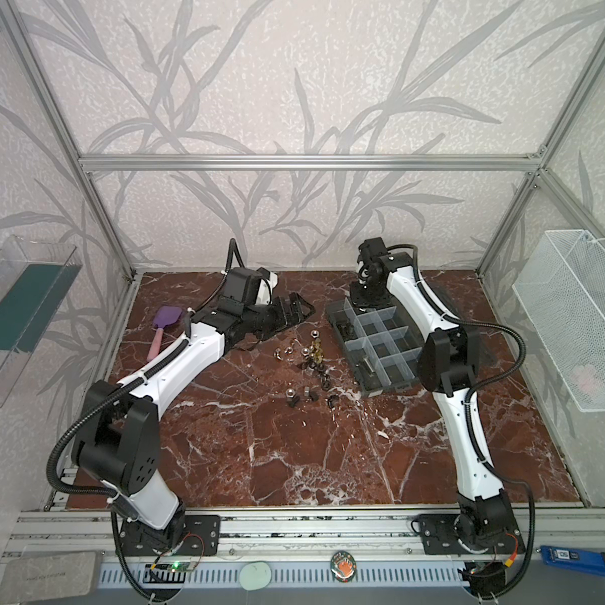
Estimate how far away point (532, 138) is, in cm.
94.3
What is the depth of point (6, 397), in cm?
59.2
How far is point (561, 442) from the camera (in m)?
0.924
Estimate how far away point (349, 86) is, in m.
0.854
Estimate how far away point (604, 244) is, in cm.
77.5
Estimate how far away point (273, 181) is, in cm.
103.8
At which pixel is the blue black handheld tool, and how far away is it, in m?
(600, 563), 0.688 m
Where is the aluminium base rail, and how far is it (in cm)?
(223, 548), 74.3 cm
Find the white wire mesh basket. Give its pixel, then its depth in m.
(604, 352), 0.787 m
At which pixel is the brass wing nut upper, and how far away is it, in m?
(318, 354), 1.024 m
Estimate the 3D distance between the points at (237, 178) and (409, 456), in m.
0.835
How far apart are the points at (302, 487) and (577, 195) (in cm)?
93.2
